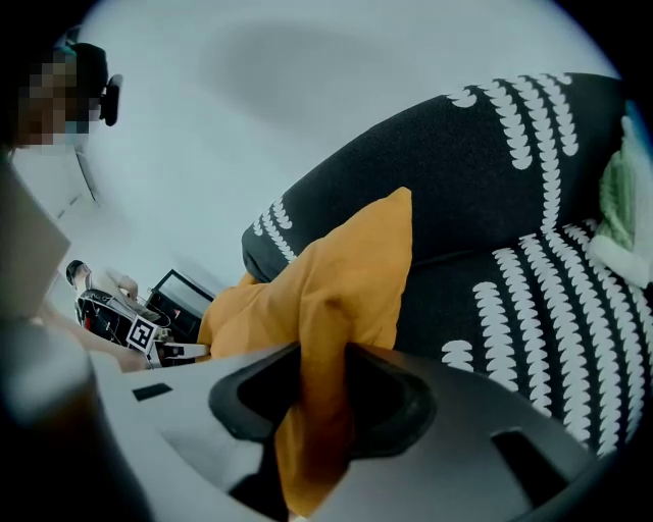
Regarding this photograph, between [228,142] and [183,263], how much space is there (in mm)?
1326

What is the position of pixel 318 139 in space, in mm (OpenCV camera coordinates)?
(-15, -271, 288)

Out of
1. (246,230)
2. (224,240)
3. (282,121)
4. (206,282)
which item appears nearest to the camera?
(282,121)

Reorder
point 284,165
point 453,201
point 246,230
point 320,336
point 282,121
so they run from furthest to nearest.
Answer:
point 246,230 → point 284,165 → point 282,121 → point 453,201 → point 320,336

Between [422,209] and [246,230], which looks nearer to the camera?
[422,209]

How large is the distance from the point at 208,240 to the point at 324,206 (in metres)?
0.709

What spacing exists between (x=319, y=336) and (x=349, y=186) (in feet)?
0.956

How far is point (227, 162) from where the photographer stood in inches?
14.55

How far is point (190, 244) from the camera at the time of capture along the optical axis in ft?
2.591

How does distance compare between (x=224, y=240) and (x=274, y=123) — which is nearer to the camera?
(x=274, y=123)

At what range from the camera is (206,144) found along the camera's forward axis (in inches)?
12.85

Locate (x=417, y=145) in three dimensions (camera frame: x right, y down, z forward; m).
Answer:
(0.156, -0.199, 0.203)

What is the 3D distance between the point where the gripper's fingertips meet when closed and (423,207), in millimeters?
294

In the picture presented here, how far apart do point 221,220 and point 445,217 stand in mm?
743

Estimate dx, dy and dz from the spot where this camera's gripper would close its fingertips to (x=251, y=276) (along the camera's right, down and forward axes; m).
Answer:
(-0.290, 0.005, 0.480)

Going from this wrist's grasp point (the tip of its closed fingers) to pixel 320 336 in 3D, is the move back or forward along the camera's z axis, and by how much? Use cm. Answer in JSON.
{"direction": "back", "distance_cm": 2.0}

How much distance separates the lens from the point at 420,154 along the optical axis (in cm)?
20.9

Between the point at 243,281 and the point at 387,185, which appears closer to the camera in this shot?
the point at 387,185

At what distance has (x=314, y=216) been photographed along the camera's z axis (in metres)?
0.363

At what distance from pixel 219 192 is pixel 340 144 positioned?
44.2 cm

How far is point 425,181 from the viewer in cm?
23.1

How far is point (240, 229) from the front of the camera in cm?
58.1

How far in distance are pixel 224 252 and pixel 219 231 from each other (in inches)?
5.80

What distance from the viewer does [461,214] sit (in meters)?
0.234

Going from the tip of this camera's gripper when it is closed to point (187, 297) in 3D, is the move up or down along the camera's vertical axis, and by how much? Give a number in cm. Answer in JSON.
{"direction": "down", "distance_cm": 32.5}

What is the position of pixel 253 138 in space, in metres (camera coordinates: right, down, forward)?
(-0.180, -0.312, 0.307)

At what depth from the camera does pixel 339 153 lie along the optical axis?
280 mm
